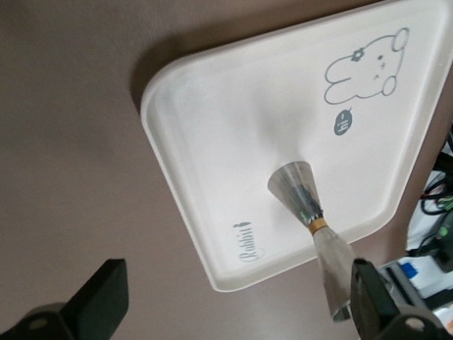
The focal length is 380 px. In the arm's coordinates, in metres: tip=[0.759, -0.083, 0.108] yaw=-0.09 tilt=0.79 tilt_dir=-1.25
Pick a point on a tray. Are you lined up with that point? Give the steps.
Tray: at (211, 115)
Spot straight below the gripper: (178, 126)
Error right in the picture ≈ 0.021 m
Error up in the picture ≈ 0.002 m
Picture right, in the arm's axes = (cos(yaw), sin(yaw)) = (cos(-0.09), sin(-0.09)) = (0.996, -0.090)
Picture up, in the arm's axes = (-sin(yaw), cos(yaw)) = (0.090, 0.996)
Move = error right × picture right + error up × picture up = 0.021 × (0.996, -0.090) + 0.002 × (0.090, 0.996) = (0.021, 0.000) m
Target = tip + move = (0.759, -0.083) + (0.021, 0.000) = (0.780, -0.083) m
Distance to move = √(0.021² + 0.000²) = 0.021 m
Lined up (within 0.02 m)? 0.021 ≥ 0.02, so no
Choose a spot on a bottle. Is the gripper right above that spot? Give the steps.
Bottle: at (312, 218)
Spot straight below the gripper: (178, 126)
Error right in the picture ≈ 0.076 m
Error up in the picture ≈ -0.088 m
Picture right, in the arm's axes = (cos(yaw), sin(yaw)) = (cos(-0.09), sin(-0.09)) = (0.996, -0.090)
Picture up, in the arm's axes = (-sin(yaw), cos(yaw)) = (0.090, 0.996)
Move = error right × picture right + error up × picture up = 0.076 × (0.996, -0.090) + (-0.088) × (0.090, 0.996) = (0.068, -0.094) m
Target = tip + move = (0.759, -0.083) + (0.068, -0.094) = (0.827, -0.177) m
Distance to move = √(0.068² + (-0.094)²) = 0.116 m
Lined up (within 0.02 m)? 0.116 ≥ 0.02, so no
